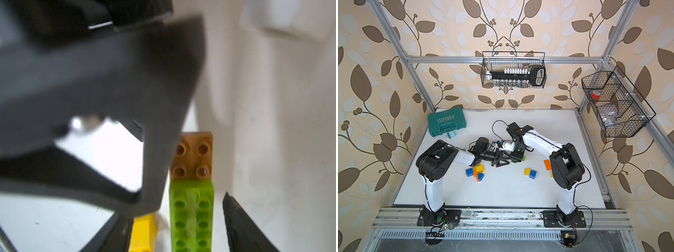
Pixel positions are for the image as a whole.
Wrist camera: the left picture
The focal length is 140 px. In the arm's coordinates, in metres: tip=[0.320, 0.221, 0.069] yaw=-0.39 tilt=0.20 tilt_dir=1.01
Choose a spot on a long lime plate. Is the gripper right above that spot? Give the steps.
Long lime plate: pixel (191, 212)
Where the gripper would land: (176, 205)
Error right in the picture ≈ 0.011 m
Error up in the picture ≈ -0.006 m
Picture right, in the arm's axes = (cos(yaw), sin(yaw)) = (cos(-0.39), sin(-0.39)) = (0.925, -0.380)
Picture up, in the arm's axes = (-sin(yaw), cos(yaw)) = (0.380, 0.925)
Move = error right × picture right + error up × picture up = 0.011 × (0.925, -0.380) + (-0.006) × (0.380, 0.925) = (0.008, -0.010) m
New position = tip + move = (0.320, 0.221) + (0.008, -0.010) = (0.328, 0.211) m
Length of the move = √(0.008² + (-0.010)²) = 0.013 m
Lined up (within 0.02 m)? 0.013 < 0.02, so yes
